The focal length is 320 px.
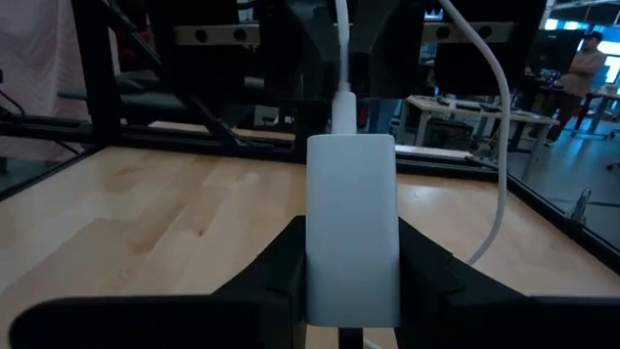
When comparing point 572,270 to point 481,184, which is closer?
point 572,270

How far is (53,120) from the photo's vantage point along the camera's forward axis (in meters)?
0.58

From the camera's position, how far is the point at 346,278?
0.257 feet

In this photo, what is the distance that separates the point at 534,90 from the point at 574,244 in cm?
356.4

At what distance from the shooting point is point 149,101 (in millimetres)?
826

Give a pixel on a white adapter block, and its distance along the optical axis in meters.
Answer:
(352, 223), 0.081 meters

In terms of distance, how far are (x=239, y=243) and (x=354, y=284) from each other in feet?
0.91

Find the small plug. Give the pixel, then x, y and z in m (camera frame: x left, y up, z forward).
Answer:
(344, 113), at (-0.010, 0.018, 0.094)

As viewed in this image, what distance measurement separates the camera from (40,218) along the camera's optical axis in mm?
340

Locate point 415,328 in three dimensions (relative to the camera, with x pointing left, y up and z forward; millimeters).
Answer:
(-24, -36, 72)

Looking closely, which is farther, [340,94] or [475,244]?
[475,244]

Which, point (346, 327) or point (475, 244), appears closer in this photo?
point (346, 327)

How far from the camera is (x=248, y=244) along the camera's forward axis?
33.8cm

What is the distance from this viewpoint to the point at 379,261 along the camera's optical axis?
79 mm

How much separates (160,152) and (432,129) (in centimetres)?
251.5

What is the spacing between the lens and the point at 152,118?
815 mm

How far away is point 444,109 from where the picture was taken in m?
2.35

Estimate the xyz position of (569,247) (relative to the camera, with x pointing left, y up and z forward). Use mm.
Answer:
(-327, -92, 393)

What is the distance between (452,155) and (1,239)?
0.71m
